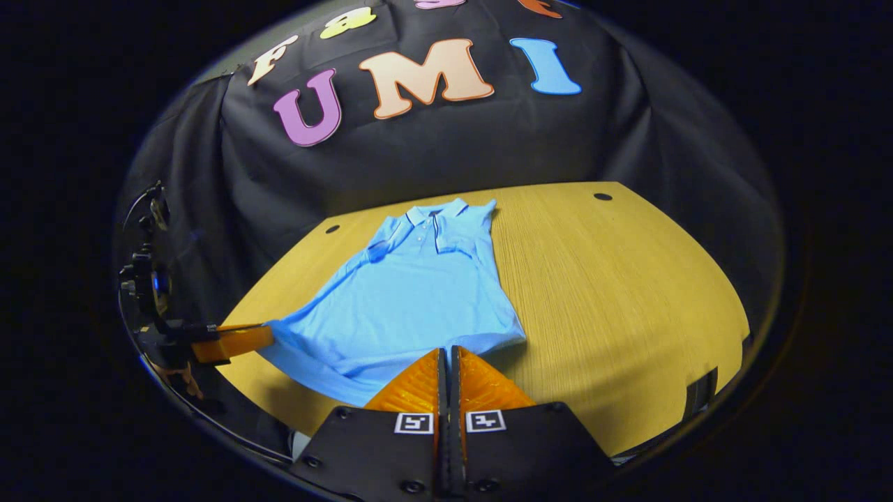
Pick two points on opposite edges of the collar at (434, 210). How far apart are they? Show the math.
Actual size ≈ 16.3 cm
Edges: (407, 217), (466, 204)
Size in the image = √((466 − 407)² + (217 − 204)²) = 60 px
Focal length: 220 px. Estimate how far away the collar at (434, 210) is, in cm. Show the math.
Distance = focal length × actual size / size in the image = 220 × 16.3 / 60 = 59.8 cm
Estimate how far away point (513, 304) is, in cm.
28.3
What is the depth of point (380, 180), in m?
0.669
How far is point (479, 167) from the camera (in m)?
0.617
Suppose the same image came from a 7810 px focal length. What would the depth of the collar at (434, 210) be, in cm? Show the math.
Distance = focal length × actual size / size in the image = 7810 × 16.3 / 60 = 2121.7 cm
